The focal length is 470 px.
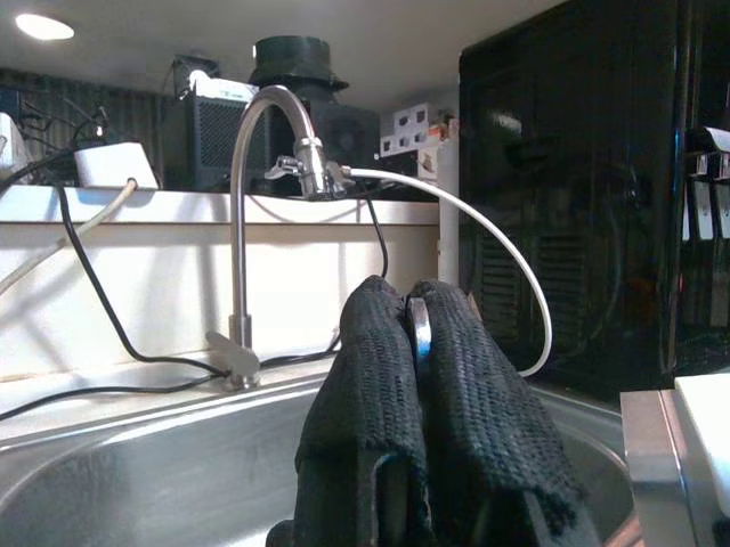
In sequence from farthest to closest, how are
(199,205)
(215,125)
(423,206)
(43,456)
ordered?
(423,206) > (215,125) > (199,205) > (43,456)

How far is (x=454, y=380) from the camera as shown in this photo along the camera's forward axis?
6.4 cm

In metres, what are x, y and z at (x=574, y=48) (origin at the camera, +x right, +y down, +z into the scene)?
(0.229, -0.255, 0.506)

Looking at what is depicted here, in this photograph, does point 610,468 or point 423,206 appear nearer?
point 610,468

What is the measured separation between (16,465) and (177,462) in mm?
136

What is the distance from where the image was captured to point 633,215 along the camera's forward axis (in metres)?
0.468

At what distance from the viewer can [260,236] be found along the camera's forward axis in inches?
24.00

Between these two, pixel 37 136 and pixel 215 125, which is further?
pixel 215 125

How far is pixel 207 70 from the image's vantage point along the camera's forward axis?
77.3 cm

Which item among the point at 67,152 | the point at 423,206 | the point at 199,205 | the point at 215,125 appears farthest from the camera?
the point at 423,206

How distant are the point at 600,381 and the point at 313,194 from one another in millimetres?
378

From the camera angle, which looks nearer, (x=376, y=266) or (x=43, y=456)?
(x=43, y=456)

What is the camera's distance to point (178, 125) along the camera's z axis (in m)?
0.668

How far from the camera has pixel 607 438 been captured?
435mm

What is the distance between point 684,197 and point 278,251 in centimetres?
47.8

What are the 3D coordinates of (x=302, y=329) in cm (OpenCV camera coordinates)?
(-9.8, 7.9, 66.8)

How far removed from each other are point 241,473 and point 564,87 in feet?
1.875

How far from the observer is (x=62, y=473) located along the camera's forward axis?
0.389 metres

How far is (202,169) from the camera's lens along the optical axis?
0.646 m

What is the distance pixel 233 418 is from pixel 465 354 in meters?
0.490

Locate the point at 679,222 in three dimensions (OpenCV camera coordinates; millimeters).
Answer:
(309, -54, 453)

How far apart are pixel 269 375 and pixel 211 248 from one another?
18.1 cm

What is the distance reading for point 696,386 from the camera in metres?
0.106
